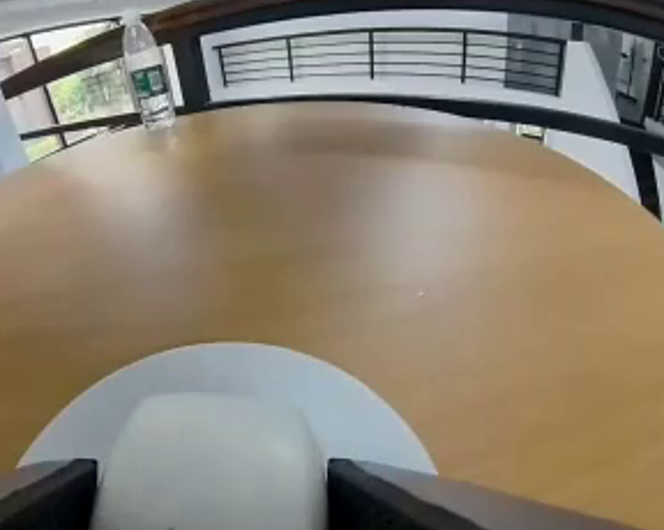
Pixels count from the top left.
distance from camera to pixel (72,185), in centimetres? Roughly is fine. 37 cm
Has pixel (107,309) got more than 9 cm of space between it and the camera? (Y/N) Y
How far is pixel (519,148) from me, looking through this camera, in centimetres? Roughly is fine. 40 cm
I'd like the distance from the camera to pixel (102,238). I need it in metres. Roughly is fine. 0.25 m
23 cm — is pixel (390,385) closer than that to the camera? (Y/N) Y
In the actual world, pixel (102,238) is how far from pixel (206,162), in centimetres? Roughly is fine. 18 cm
